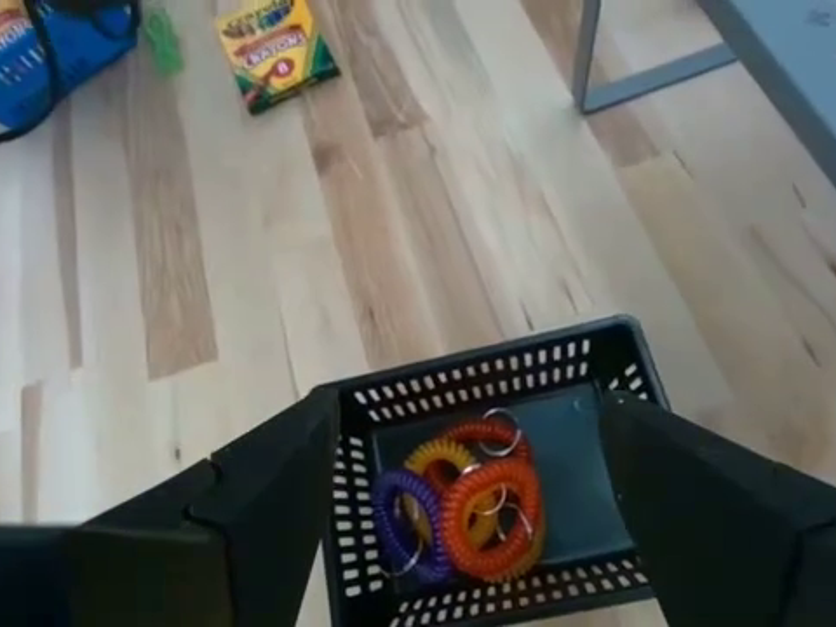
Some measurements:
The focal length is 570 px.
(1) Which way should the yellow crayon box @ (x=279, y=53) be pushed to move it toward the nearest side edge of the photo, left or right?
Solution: left
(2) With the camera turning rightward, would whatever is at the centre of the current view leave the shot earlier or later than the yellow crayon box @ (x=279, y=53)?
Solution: later
